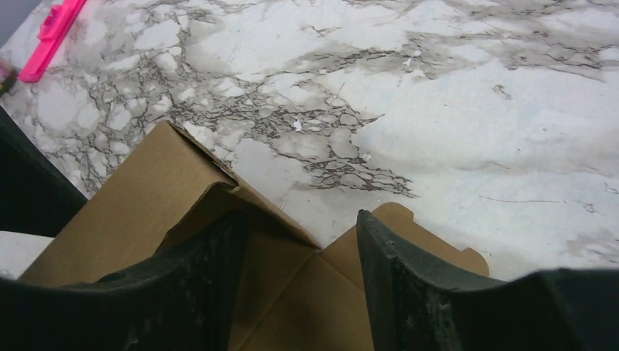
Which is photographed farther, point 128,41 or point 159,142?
point 128,41

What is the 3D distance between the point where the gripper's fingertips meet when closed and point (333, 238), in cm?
4.0

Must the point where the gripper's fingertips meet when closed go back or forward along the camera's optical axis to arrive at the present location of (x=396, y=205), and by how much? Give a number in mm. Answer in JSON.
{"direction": "forward", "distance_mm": 28}

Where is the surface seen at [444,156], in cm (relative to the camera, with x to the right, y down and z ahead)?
(7.6, -1.2, 18.1)

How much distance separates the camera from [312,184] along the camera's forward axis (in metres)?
0.198

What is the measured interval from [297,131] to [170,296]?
0.160 m

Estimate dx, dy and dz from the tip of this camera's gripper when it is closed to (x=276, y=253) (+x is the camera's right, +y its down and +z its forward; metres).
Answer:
(-0.015, 0.025, 0.034)

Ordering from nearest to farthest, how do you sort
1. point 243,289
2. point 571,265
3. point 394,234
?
point 394,234, point 571,265, point 243,289

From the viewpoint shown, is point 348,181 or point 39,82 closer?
point 348,181

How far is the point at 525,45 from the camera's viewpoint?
19.4 centimetres

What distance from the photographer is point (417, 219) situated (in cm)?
17.1

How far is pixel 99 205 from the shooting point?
0.405ft

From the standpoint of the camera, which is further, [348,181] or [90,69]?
[90,69]

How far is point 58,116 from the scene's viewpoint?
31.0cm

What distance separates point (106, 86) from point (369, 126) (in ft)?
0.868

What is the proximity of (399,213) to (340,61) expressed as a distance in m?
0.122

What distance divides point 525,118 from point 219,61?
0.755 feet

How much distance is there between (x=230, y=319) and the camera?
12.0cm

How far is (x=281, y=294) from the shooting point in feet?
0.579

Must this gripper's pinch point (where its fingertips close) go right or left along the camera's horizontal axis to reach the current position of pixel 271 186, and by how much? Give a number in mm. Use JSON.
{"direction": "left", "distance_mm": 21}

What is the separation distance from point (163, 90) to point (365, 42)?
17.8 centimetres

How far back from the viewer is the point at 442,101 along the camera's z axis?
0.639 ft

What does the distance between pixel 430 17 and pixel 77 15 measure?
0.411m

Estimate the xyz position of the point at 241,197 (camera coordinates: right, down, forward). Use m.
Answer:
(-0.028, 0.008, 0.129)

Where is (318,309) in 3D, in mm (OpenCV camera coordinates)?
(4, 70, 168)

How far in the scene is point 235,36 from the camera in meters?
0.278

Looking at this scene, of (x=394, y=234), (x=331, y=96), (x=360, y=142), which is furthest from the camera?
(x=331, y=96)
